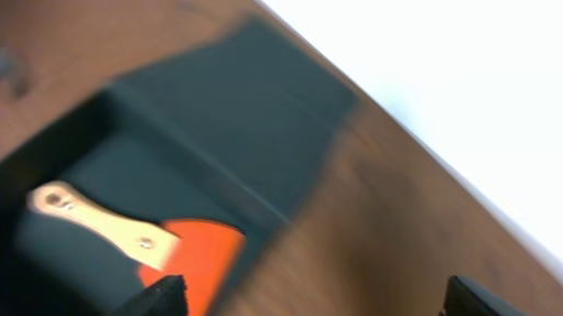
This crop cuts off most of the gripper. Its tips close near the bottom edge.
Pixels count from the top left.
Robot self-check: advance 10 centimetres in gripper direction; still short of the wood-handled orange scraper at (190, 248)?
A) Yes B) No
A
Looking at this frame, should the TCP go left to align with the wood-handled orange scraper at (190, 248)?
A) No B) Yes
B
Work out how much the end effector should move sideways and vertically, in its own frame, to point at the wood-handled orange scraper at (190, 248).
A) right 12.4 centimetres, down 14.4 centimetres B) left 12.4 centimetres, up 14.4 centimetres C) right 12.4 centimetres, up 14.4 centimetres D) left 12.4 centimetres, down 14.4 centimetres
D
